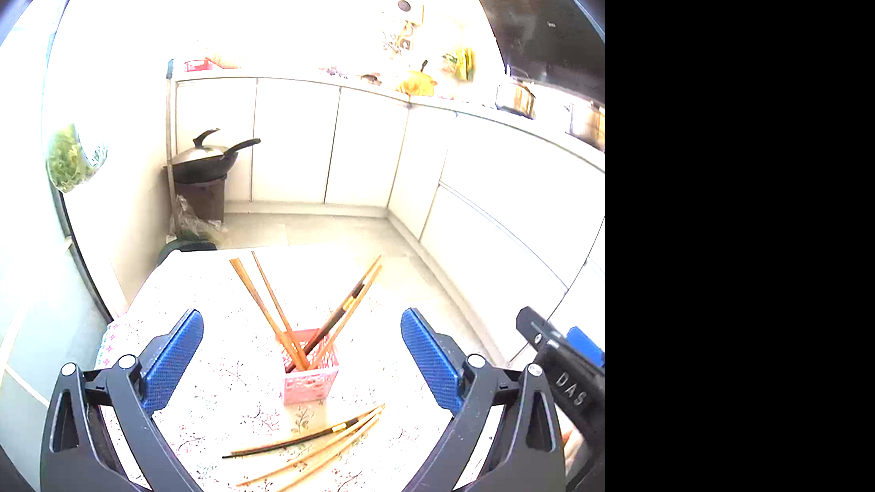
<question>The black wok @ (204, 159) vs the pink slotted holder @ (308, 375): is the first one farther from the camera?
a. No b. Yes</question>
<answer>b</answer>
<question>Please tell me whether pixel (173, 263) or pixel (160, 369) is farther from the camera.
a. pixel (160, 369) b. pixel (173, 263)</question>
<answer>b</answer>
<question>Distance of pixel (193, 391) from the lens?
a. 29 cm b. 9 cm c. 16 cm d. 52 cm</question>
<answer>a</answer>
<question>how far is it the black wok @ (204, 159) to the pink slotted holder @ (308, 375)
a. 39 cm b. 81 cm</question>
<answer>b</answer>
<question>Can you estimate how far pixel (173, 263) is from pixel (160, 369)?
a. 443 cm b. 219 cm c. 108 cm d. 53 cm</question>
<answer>d</answer>
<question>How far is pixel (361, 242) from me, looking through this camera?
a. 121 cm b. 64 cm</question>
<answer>a</answer>
